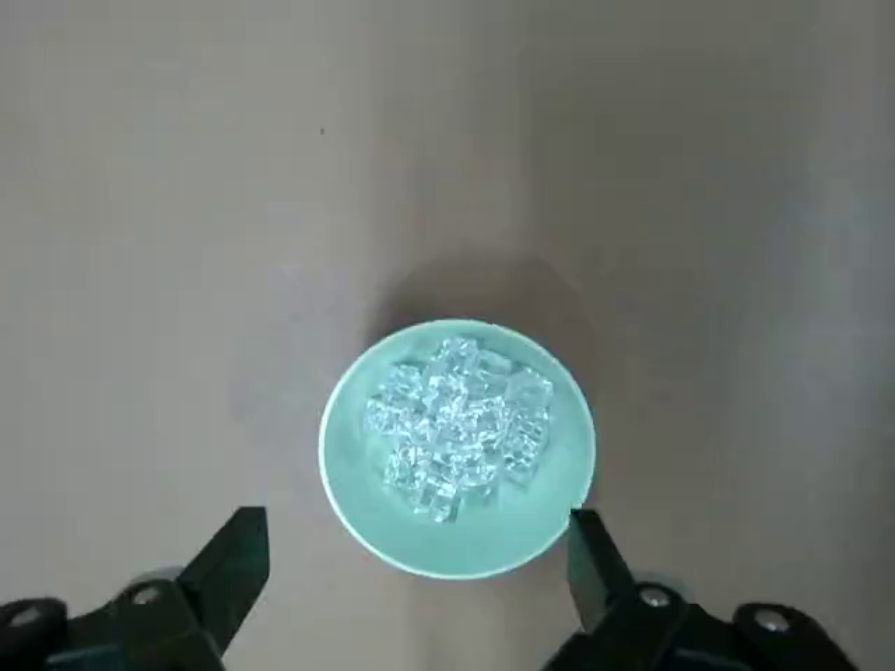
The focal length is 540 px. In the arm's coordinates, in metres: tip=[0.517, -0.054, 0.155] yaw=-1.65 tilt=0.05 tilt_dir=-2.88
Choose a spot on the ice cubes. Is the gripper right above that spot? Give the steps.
Ice cubes: at (457, 421)
Where the gripper would land: (434, 394)
Offset right in the picture ≈ 0.012 m
Offset up in the picture ≈ -0.015 m
Picture right, in the arm's axes = (cos(yaw), sin(yaw)) = (cos(-1.65), sin(-1.65)) = (-0.079, -0.997)
Picture up, in the arm's axes = (-sin(yaw), cos(yaw)) = (0.997, -0.079)
Move = offset right * picture right + offset up * picture up = 0.012 * (-0.079, -0.997) + (-0.015) * (0.997, -0.079) = (-0.016, -0.011) m
New position = tip + move = (0.517, -0.054) + (-0.016, -0.011) = (0.501, -0.065) m
Distance to move = sqrt((-0.016)^2 + (-0.011)^2) = 0.019 m
Lined up (within 0.02 m)? 0.019 < 0.02, so yes
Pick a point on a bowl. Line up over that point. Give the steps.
Bowl: at (329, 488)
Where the gripper would land: (434, 394)
Offset right in the picture ≈ -0.052 m
Offset up in the picture ≈ -0.040 m
Picture right, in the arm's axes = (cos(yaw), sin(yaw)) = (cos(-1.65), sin(-1.65)) = (-0.079, -0.997)
Picture up, in the arm's axes = (-sin(yaw), cos(yaw)) = (0.997, -0.079)
Move = offset right * picture right + offset up * picture up = -0.052 * (-0.079, -0.997) + (-0.040) * (0.997, -0.079) = (-0.036, 0.055) m
New position = tip + move = (0.517, -0.054) + (-0.036, 0.055) = (0.481, 0.001) m
Distance to move = sqrt((-0.036)^2 + 0.055^2) = 0.066 m
Lined up before the move (within 0.02 m)? 0.066 >= 0.02, so no
